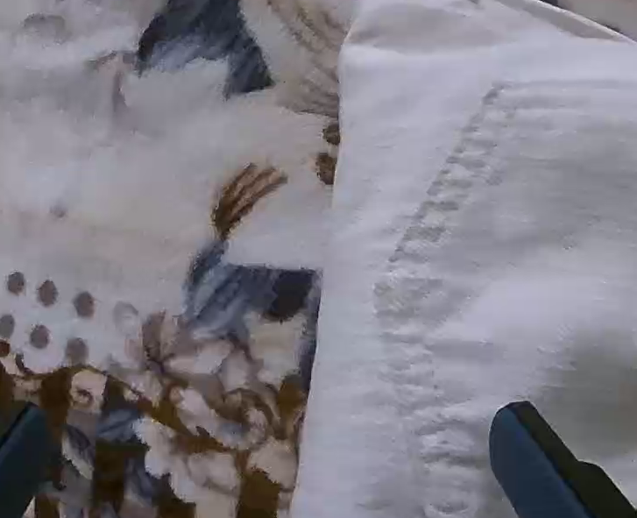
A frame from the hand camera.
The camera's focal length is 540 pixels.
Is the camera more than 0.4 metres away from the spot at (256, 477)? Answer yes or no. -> No
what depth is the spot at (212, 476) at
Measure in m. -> 0.179 metres
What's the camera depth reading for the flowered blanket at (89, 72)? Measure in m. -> 0.208 metres
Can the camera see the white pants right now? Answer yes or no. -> Yes
